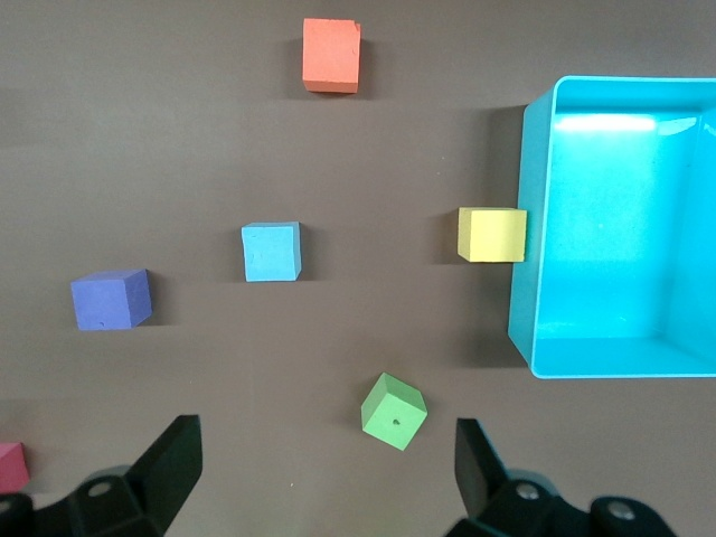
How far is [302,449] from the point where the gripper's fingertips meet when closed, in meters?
0.490

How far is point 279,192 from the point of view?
539 mm

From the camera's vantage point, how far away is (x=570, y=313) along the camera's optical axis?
1.894 feet

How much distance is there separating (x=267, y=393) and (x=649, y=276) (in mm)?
534

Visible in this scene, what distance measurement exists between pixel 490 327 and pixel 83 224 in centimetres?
54.1

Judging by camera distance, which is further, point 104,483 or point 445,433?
point 445,433

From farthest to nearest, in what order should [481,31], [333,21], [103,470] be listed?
[103,470] > [481,31] > [333,21]

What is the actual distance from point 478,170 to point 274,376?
379mm

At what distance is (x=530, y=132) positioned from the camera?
0.500 metres

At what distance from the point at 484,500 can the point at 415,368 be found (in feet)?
1.585

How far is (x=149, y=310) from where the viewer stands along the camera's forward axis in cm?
55.5

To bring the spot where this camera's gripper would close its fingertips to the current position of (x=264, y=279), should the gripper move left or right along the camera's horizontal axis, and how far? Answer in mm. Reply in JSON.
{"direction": "left", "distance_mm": 100}

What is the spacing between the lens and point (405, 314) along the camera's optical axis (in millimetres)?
574

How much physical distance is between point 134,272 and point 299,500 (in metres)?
0.394

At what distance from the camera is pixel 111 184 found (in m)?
0.531

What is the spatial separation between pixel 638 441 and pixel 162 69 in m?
0.807

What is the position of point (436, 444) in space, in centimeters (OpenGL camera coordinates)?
(10.8, -24.8, -61.3)

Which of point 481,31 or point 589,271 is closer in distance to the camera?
point 481,31

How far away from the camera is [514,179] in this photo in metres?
0.543

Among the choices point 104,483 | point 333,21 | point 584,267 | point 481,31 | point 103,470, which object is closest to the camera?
point 104,483

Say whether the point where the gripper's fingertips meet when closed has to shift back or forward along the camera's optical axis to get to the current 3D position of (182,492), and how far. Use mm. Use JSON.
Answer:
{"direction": "back", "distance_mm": 29}

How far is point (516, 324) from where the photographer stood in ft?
1.792

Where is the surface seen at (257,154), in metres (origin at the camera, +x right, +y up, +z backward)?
(-0.126, 0.141, -0.529)

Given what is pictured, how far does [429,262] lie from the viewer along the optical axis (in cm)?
56.1

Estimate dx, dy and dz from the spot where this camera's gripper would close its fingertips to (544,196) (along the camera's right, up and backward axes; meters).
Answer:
(0.203, 0.137, -0.288)

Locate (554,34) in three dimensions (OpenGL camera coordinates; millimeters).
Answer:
(230, 281, -510)

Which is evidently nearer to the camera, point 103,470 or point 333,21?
point 333,21
